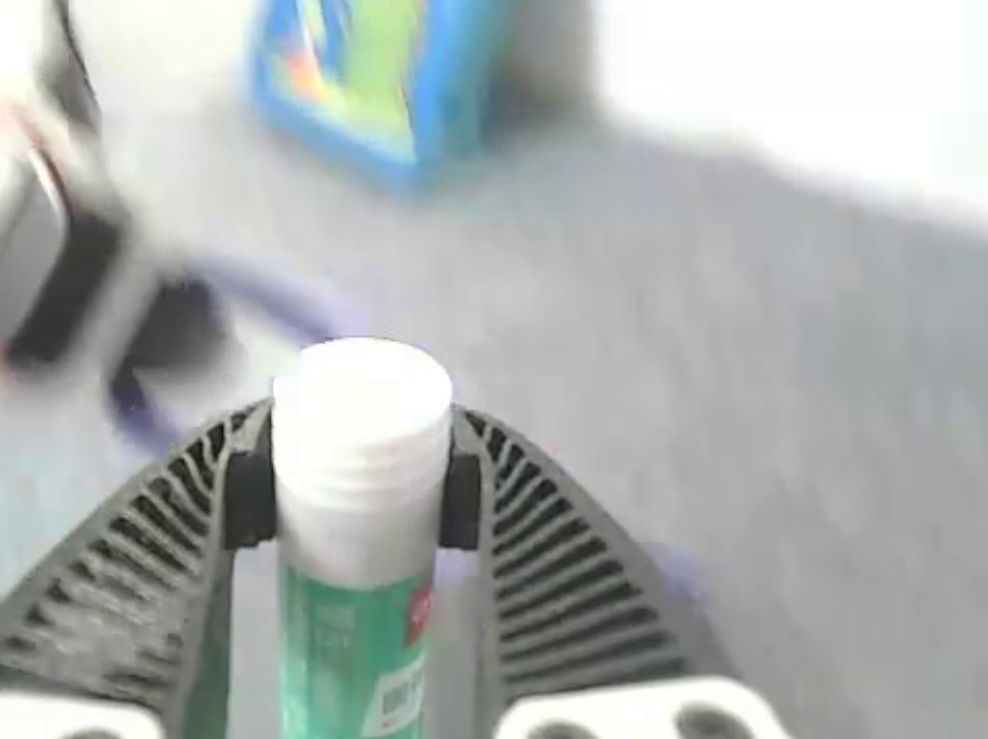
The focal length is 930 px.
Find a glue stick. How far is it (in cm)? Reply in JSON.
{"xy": [361, 419], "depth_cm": 11.8}
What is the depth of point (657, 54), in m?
0.59
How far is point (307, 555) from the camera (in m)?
0.12
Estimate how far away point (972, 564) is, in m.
0.33
